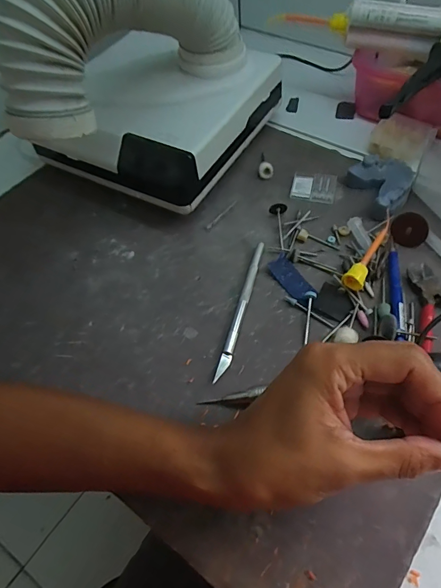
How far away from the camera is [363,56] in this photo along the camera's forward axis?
425 mm

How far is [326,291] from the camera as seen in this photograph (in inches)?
12.98

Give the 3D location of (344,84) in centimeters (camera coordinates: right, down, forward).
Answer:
(16.1, -26.8, 50.1)

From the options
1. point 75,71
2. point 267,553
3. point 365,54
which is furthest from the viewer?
point 365,54

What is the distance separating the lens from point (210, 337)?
12.43 inches

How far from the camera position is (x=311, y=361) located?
0.630 ft

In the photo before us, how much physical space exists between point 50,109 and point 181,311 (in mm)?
174

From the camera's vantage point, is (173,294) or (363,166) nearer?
(173,294)

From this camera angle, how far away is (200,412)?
0.924 feet

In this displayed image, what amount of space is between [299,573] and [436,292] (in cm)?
23.3

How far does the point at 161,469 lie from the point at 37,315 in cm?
19.7

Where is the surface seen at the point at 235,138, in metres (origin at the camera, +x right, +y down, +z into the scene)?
(0.016, -0.153, 0.389)

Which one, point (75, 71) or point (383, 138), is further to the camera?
point (383, 138)

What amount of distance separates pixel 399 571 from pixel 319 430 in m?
0.119

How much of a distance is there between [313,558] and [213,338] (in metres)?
0.167

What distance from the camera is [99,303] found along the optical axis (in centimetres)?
33.9

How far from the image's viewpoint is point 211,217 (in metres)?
0.384

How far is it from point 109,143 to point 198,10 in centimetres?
13.1

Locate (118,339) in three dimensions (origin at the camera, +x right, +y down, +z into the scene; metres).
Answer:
(-0.084, 0.038, 0.320)

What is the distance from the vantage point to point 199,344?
312mm

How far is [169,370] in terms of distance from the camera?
30.2 cm

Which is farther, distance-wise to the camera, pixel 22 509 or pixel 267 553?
pixel 22 509

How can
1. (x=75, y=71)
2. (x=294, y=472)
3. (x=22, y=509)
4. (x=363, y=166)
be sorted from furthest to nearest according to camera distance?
(x=22, y=509) > (x=363, y=166) > (x=75, y=71) > (x=294, y=472)
